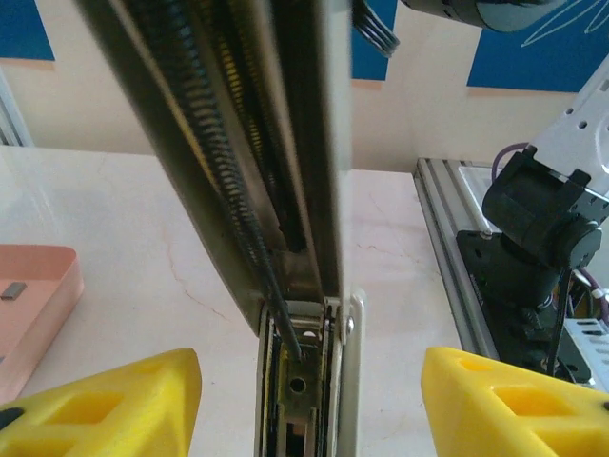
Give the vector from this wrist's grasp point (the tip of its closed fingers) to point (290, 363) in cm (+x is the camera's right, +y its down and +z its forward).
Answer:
(-0.5, 0.1, 0.7)

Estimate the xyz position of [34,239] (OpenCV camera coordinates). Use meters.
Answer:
(-0.320, 0.014, 0.438)

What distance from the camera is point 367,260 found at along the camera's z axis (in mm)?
429

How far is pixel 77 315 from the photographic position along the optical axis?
1.157 ft

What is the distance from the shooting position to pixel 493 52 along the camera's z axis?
537 mm

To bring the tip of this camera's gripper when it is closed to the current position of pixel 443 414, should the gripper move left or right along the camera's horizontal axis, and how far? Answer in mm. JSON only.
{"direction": "right", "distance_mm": 29}

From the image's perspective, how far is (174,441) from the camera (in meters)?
0.079

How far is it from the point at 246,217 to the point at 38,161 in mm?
675

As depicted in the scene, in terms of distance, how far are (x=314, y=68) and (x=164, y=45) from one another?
0.061 ft

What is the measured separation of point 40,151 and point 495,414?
741 mm

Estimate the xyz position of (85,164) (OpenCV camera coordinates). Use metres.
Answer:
(-0.347, -0.101, 0.586)

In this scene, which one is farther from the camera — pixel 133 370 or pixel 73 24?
pixel 73 24

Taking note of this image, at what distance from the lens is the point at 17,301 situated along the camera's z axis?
1.183ft

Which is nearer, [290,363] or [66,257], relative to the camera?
[290,363]

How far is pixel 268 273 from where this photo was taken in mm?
78

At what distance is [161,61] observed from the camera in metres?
0.045

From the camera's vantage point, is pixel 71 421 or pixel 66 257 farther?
pixel 66 257

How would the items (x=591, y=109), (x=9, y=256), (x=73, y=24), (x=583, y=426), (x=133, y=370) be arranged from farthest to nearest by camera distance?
(x=73, y=24), (x=9, y=256), (x=591, y=109), (x=133, y=370), (x=583, y=426)

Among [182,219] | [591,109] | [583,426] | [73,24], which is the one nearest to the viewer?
[583,426]

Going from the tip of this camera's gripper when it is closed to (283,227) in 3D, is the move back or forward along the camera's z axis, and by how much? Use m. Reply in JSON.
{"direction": "back", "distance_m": 0.017}

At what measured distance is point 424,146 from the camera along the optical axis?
63.0 centimetres

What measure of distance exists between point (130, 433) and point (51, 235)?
1.552ft

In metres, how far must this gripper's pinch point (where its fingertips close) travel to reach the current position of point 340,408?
0.018

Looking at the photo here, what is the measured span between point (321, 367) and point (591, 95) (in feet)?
1.014

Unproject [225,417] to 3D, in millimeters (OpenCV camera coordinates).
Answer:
(-60, 144, 282)

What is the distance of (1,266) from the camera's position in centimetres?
37.2

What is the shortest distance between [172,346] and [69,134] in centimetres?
53.4
